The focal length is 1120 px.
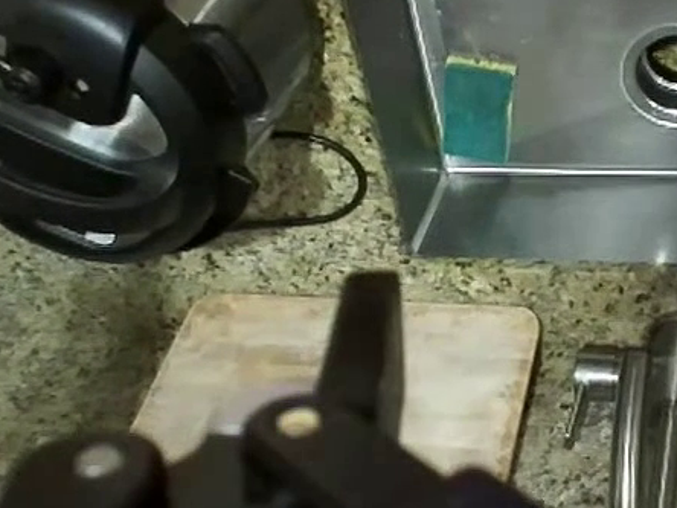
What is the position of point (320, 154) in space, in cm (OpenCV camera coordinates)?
(-1.4, -9.3, 105.2)

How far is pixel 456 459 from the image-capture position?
99.2 cm

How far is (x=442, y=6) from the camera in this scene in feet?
3.544

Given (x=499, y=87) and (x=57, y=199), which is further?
(x=499, y=87)

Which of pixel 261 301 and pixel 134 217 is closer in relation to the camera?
pixel 134 217

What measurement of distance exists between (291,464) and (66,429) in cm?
116.0

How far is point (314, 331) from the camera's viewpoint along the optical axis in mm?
1144

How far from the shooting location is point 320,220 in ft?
3.626

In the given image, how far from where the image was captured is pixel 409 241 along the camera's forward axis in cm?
111.5

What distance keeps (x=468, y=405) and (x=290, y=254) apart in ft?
0.819

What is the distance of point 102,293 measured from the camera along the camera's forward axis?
1292mm

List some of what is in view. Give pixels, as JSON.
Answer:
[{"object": "faucet", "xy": [641, 437]}]

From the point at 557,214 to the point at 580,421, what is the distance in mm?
219

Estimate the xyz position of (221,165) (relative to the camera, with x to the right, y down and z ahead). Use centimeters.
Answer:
(-7.8, -6.2, 79.2)

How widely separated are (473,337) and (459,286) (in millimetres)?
59

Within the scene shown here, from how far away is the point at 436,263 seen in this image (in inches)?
43.60

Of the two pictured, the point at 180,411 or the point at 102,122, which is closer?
the point at 102,122

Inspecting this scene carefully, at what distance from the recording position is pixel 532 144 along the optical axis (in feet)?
3.768
